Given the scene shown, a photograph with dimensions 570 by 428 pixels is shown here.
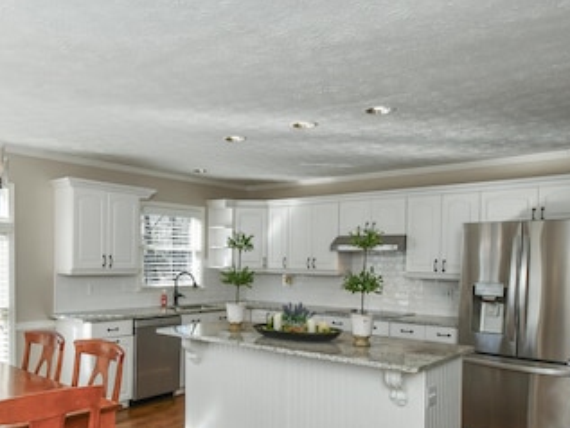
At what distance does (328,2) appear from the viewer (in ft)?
7.19

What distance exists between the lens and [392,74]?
9.96 feet

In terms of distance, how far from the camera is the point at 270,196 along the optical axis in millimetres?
7624

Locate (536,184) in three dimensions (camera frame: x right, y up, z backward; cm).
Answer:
(218, 24, -493)

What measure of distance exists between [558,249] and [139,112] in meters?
3.40

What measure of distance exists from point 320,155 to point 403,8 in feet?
10.2

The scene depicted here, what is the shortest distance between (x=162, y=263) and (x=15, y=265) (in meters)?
1.90

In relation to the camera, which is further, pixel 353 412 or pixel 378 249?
pixel 378 249

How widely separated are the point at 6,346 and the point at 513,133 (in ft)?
15.6

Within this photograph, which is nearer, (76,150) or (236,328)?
(236,328)

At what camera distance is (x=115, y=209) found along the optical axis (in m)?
5.52

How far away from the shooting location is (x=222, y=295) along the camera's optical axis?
23.5 feet

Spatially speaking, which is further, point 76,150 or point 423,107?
point 76,150

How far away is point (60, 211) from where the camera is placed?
17.1 feet

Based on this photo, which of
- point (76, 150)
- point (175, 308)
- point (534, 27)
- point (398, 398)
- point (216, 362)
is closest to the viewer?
point (534, 27)

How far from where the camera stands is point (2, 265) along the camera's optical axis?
15.7ft

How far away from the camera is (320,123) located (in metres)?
4.09

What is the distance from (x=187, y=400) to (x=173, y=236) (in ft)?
8.69

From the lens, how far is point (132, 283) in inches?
235

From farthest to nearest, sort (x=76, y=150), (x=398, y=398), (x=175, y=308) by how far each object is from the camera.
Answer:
(x=175, y=308)
(x=76, y=150)
(x=398, y=398)

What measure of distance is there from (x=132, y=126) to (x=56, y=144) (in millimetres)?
1151

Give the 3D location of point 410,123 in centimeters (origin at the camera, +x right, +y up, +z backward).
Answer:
(90, 65, -408)

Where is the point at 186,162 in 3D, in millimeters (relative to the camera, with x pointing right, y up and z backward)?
(-1072, 530, -5713)
